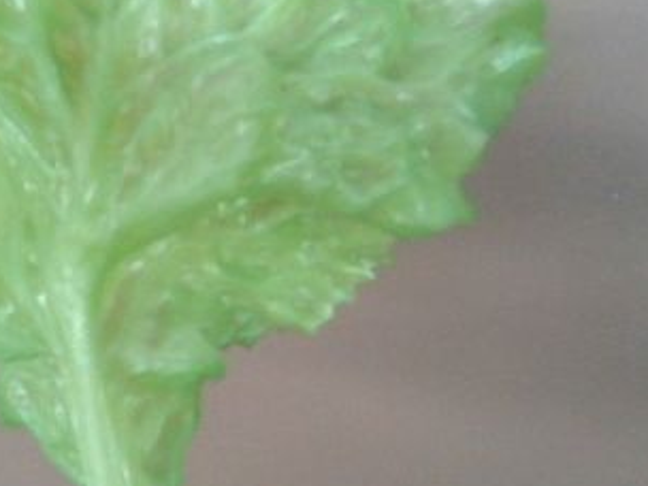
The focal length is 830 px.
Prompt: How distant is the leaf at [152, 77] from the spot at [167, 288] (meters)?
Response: Roughly 0.034 meters.

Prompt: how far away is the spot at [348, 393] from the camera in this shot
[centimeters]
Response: It's 43.0 centimeters away.

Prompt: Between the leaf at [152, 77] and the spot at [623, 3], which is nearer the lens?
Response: The leaf at [152, 77] is in front.

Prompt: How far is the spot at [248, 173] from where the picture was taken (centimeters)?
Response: The depth is 11.8 centimeters.

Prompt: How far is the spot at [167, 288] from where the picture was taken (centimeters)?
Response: It's about 12.8 centimeters away.

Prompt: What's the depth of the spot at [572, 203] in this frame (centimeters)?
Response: Looks like 40.0 centimeters.

